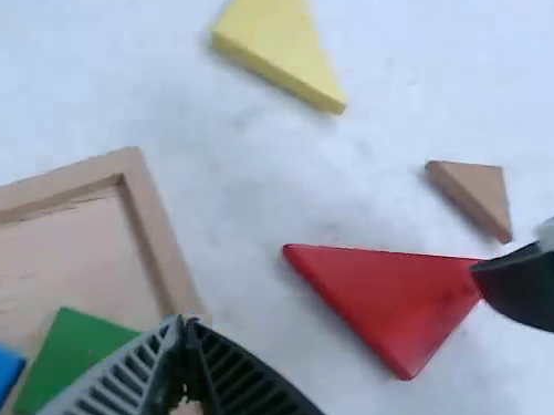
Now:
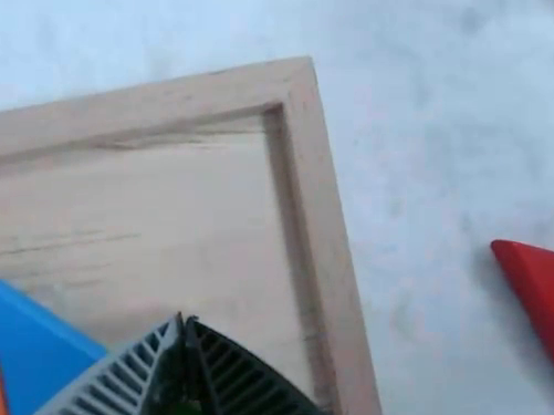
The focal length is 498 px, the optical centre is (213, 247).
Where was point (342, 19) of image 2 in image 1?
[160, 130]
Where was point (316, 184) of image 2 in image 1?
[156, 225]
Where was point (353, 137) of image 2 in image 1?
[177, 196]
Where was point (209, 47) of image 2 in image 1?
[76, 151]
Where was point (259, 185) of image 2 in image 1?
[117, 230]
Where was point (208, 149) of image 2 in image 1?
[80, 211]
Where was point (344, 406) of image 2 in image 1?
hidden
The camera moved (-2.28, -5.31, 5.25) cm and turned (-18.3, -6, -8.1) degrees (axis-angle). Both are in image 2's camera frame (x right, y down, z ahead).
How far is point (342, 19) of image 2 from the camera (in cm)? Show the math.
In image 1: (160, 130)
Lens distortion: small
Without the rotation = (160, 130) rotated by (18.3, 6, 8.1) degrees = (241, -61)
Parallax in x = 241 - 342 = -101 px
Pixels from centre = 241 - 213 = 28 px
Depth = (focal length * move right - pixels from centre * move ahead) / parallax = (498 * (-2.28) - 28 * 5.25) / (-101) = (-1135.44 - 147) / (-101) = -1282.44 / (-101) = 12.7 cm
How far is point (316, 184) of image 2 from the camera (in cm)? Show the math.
In image 1: (156, 225)
Lens distortion: small
Without the rotation = (156, 225) rotated by (18.3, 6, 8.1) degrees = (222, 54)
Parallax in y = 54 - 184 = -130 px
Pixels from centre = 54 - 247 = -193 px
Depth = (focal length * move down - pixels from centre * move ahead) / parallax = (498 * (-5.31) - (-193) * 5.25) / (-130) = (-2644.38 - (-1013.25)) / (-130) = -1631.13 / (-130) = 12.5 cm
